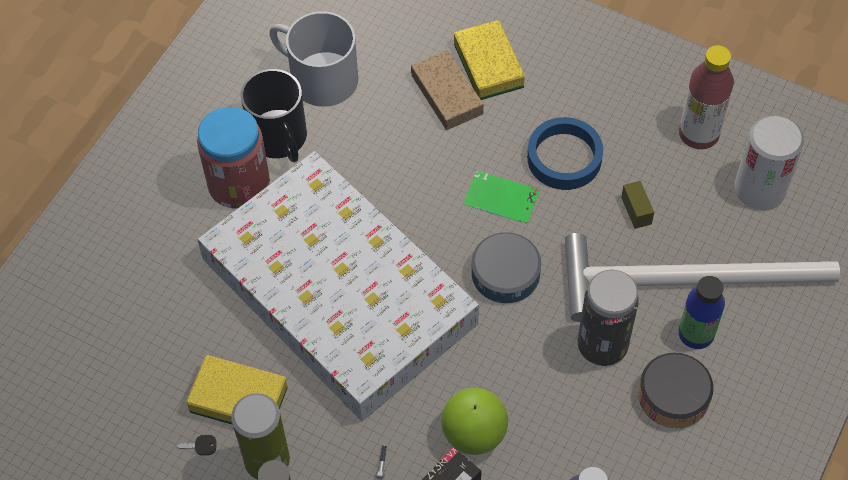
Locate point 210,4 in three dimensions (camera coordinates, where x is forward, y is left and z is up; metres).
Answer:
(2.166, 0.294, 0.324)

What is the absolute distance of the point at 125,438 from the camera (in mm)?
1842

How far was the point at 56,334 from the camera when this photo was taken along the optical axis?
1912mm

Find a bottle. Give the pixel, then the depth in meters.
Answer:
(707,100), 1.944 meters

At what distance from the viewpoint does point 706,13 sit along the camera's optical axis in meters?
2.997

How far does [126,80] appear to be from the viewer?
9.625 ft

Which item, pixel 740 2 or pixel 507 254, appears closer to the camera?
pixel 507 254

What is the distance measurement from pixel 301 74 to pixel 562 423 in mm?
566

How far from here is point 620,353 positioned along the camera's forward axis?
1858 mm

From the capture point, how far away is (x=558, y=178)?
78.27 inches

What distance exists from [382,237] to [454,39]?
1.127 feet

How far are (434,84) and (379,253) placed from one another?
0.281 meters

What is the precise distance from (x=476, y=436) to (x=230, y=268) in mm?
368

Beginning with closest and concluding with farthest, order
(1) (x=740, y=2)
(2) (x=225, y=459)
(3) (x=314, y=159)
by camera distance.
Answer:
1. (2) (x=225, y=459)
2. (3) (x=314, y=159)
3. (1) (x=740, y=2)

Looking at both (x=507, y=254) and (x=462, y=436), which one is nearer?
(x=462, y=436)

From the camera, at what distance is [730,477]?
1.809 meters

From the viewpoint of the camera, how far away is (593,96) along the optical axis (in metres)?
2.081

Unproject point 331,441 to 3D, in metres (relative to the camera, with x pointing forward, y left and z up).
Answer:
(1.837, 0.108, -0.235)

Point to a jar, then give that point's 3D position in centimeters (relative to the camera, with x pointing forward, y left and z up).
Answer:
(608, 317), at (177.4, -20.8, -8.7)
